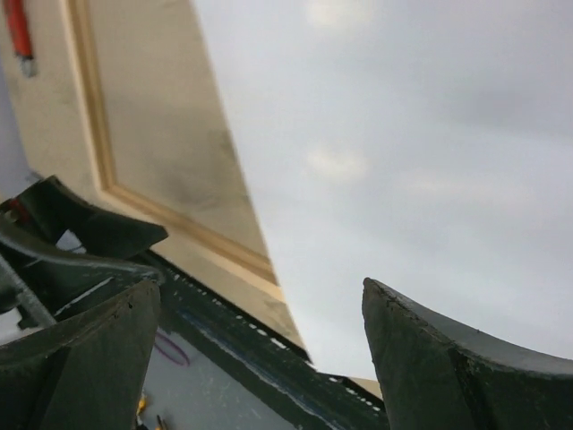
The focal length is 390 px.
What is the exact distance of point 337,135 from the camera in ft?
0.904

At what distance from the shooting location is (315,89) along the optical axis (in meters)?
0.272

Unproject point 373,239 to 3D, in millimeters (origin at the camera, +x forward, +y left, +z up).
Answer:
(289, -64, -18)

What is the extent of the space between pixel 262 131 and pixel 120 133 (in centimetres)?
22.1

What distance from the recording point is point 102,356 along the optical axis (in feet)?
0.298

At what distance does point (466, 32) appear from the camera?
0.204 metres

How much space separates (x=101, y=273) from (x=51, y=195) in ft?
0.396

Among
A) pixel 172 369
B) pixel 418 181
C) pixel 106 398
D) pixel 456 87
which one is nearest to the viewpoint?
pixel 106 398

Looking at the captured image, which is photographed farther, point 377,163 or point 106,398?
point 377,163

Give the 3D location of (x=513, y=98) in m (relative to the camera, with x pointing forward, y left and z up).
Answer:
(0.202, -0.114, 0.059)

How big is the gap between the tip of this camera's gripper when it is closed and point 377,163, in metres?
0.151

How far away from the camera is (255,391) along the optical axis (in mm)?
477

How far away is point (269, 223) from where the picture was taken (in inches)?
13.74

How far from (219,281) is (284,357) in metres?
0.108

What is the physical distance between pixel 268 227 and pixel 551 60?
0.763 feet

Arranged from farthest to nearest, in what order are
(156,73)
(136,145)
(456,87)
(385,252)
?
1. (136,145)
2. (156,73)
3. (385,252)
4. (456,87)

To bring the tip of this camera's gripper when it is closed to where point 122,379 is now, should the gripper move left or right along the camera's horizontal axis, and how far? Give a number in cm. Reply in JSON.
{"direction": "left", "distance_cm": 3.5}

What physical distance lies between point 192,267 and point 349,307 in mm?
209

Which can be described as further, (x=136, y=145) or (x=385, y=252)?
(x=136, y=145)

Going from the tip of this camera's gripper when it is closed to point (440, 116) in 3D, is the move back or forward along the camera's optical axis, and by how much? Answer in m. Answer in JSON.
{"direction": "forward", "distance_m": 0.081}

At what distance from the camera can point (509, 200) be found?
22.1 cm

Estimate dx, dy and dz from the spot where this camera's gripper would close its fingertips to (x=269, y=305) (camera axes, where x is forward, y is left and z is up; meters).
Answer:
(0.245, 0.007, -0.063)

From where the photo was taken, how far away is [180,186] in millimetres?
412

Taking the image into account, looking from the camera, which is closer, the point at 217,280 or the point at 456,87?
the point at 456,87

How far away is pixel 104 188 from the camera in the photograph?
49.2cm

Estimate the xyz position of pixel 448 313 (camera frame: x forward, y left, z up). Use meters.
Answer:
(0.274, -0.112, -0.068)

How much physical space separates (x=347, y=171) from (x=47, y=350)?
235mm
